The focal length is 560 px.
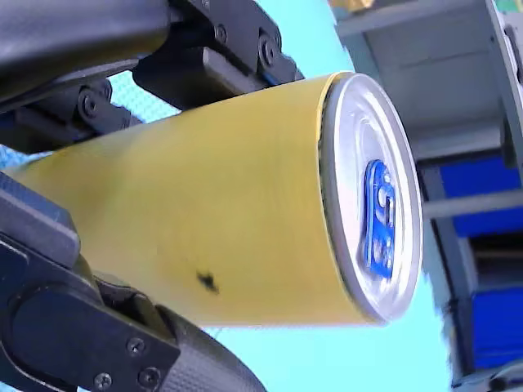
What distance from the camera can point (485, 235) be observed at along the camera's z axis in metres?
3.226

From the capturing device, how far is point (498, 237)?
3.184 meters

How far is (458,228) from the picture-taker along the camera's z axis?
9.479ft

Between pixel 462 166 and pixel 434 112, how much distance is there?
337mm

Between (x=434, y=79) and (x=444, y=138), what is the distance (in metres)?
0.315

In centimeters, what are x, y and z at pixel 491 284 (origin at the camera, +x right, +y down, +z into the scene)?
(170.4, 38.7, 309.6)

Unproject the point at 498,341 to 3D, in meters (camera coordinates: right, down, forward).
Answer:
(1.711, 0.732, 2.934)

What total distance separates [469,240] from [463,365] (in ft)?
2.680

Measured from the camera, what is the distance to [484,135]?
7.771 ft

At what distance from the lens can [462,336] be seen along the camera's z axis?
3083mm

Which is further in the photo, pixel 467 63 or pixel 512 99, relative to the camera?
pixel 467 63

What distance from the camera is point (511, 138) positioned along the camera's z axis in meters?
1.780

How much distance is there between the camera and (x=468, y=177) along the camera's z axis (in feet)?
8.398

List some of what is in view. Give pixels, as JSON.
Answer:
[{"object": "blue marking", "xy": [378, 216]}, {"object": "yellow can", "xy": [205, 221]}]

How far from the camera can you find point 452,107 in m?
2.366

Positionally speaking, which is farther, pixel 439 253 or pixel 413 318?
pixel 439 253

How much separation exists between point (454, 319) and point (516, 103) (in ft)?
6.368

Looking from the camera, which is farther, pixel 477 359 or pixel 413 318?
pixel 477 359
